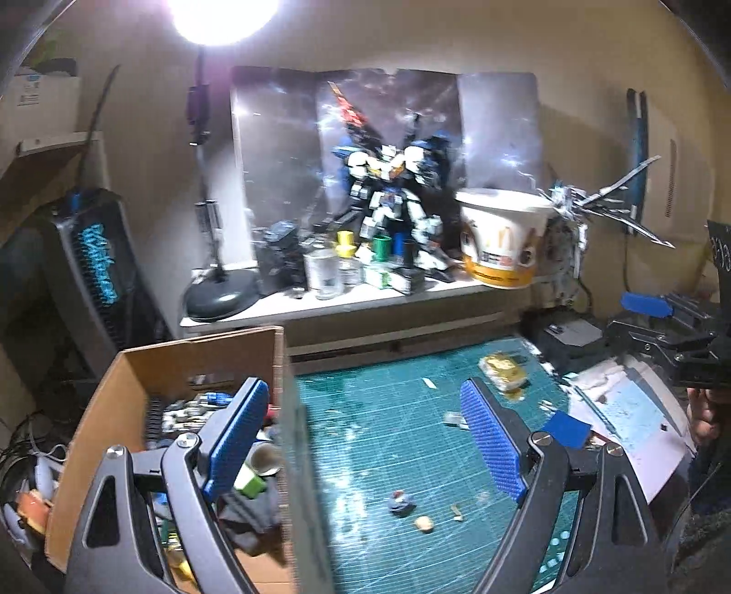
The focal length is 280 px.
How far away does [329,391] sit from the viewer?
17.94 inches

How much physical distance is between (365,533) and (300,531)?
0.130 metres

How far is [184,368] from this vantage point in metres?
0.345

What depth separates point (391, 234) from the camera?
443 millimetres

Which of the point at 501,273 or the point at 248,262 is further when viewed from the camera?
the point at 248,262

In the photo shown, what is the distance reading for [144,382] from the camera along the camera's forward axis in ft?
1.107

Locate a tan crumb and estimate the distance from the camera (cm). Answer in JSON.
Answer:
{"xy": [425, 523], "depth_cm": 24.3}

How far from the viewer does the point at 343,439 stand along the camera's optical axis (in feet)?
1.218

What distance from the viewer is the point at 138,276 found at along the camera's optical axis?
39.5 centimetres

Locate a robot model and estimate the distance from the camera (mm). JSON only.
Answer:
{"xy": [393, 200], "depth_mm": 401}

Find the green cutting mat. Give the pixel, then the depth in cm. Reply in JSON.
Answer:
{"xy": [389, 411], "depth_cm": 41.0}

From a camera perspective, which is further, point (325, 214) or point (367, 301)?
point (325, 214)

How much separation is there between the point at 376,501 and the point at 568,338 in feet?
1.429

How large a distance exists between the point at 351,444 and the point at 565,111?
0.879m

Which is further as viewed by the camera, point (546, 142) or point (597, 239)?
point (597, 239)

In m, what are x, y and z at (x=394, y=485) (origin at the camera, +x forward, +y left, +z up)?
(0.301, -0.038, -0.222)

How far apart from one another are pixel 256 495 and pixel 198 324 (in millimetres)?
270

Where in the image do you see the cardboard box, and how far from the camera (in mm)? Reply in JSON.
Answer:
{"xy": [137, 366], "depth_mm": 323}

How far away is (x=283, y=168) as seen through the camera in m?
0.404

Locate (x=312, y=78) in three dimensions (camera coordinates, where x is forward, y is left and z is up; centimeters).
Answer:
(38.3, 9.5, 41.4)

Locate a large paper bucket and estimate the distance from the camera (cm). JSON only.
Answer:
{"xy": [500, 237], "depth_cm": 38.2}

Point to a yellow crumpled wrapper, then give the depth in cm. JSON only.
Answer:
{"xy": [503, 368], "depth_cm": 42.9}

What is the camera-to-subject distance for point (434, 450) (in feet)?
1.124
